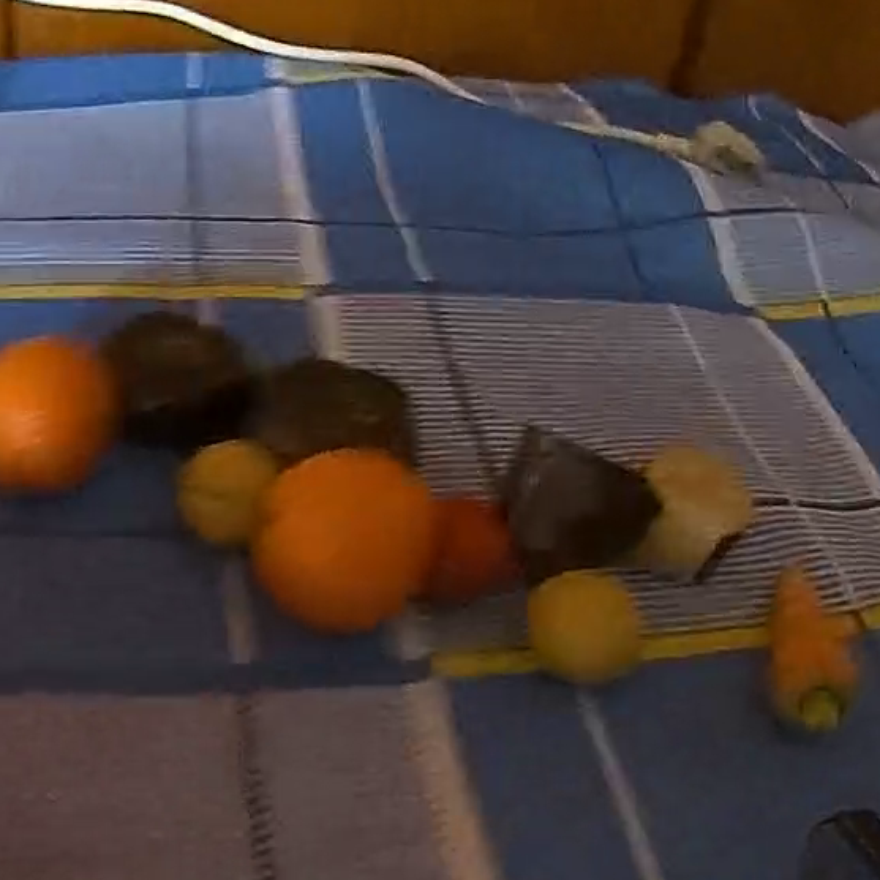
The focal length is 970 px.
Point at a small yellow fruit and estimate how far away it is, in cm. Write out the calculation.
Pixel: (580, 624)
Edge pixels: (528, 628), (640, 628)
Apparent size = 640 - 528 = 112 px
Actual size ≈ 2.6 cm
Distance = focal length * actual size / apparent size = 970 * 2.6 / 112 = 22.5 cm
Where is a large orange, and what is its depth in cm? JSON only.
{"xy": [345, 534], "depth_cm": 20.7}
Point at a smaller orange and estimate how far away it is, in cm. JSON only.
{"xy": [37, 411], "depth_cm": 22.1}
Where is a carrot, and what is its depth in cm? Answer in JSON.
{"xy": [808, 650], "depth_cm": 22.0}
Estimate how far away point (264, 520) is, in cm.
21.3
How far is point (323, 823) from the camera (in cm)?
18.9
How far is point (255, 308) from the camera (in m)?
0.31
